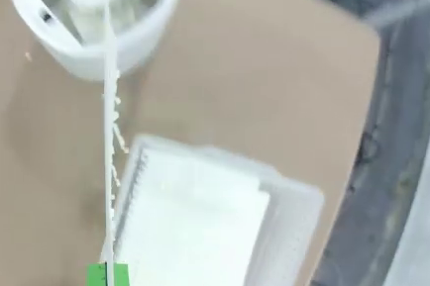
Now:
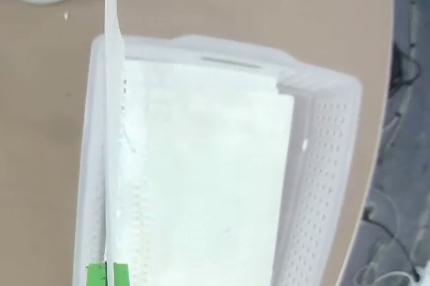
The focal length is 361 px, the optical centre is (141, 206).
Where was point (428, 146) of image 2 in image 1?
[376, 220]
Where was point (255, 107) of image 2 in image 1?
[239, 197]
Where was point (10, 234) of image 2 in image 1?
[20, 268]
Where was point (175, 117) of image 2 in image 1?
[176, 197]
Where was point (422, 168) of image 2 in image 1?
[368, 239]
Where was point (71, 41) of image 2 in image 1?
[102, 118]
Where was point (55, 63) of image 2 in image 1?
[85, 134]
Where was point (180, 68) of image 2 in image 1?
[189, 161]
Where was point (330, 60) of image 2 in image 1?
[302, 165]
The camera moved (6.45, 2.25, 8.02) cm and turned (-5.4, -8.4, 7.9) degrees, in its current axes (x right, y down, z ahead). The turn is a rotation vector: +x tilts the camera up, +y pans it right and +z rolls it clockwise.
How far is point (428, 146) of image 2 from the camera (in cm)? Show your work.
Match in image 1: (376, 220)
Lens distortion: too large to triangulate
Estimated depth ≈ 110.0 cm
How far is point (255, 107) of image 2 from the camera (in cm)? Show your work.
Match in image 1: (239, 197)
Lens distortion: too large to triangulate
Estimated depth ≈ 30.7 cm
